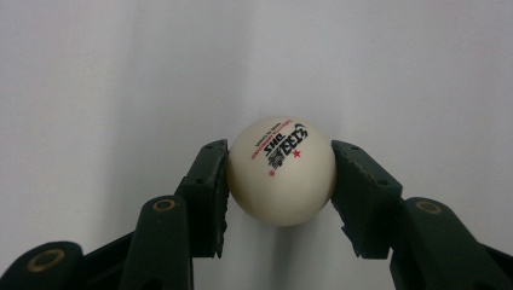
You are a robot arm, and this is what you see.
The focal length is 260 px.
For my lab report, what is the width of the white ping-pong ball near (281, 169) in m? Round it.
The true width of the white ping-pong ball near (281, 169) is 0.03 metres.
Work out how far the white ping-pong ball near (281, 169) is from the camera's viewpoint. [m] Round it.
The white ping-pong ball near (281, 169) lies at roughly 0.07 metres from the camera.
